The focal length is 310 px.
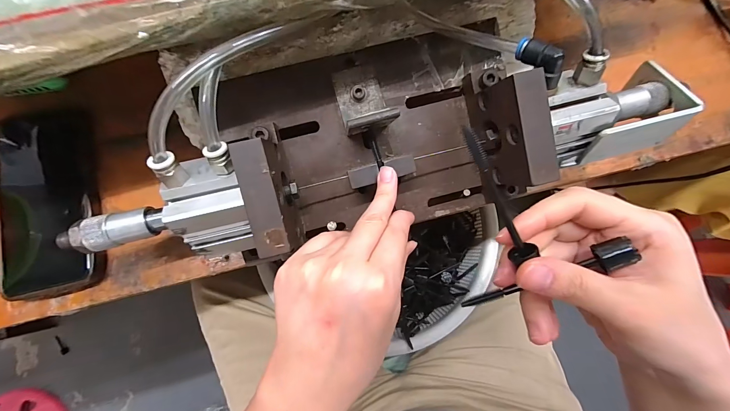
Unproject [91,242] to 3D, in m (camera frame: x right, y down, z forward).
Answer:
(-0.182, 0.025, 0.205)

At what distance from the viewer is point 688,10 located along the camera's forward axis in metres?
0.324

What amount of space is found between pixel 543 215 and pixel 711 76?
0.331 meters

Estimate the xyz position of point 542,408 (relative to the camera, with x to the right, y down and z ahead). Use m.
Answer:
(0.209, 0.239, 0.362)

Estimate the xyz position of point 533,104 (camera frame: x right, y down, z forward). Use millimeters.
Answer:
(103, -62, 188)

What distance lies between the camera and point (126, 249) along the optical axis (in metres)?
0.275

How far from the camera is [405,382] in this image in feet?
1.278

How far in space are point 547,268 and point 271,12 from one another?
19.3 centimetres

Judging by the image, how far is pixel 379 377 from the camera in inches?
16.30

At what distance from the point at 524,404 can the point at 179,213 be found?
16.45 inches

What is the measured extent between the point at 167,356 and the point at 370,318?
3.511 ft

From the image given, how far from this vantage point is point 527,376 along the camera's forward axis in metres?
0.377

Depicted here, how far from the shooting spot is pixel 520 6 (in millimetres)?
263

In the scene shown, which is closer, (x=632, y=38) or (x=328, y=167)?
(x=328, y=167)

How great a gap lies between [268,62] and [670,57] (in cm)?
39.4

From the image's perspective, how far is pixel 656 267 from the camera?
0.148m

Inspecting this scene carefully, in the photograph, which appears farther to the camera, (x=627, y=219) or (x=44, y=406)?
(x=44, y=406)

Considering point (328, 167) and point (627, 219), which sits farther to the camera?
point (328, 167)

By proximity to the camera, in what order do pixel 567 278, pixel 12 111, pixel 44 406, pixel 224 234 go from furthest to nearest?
pixel 44 406 → pixel 12 111 → pixel 224 234 → pixel 567 278

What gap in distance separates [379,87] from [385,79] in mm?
11

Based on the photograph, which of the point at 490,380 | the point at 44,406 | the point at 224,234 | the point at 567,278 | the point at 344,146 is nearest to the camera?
the point at 567,278

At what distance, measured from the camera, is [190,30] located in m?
0.164

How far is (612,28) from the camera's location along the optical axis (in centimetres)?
32.0
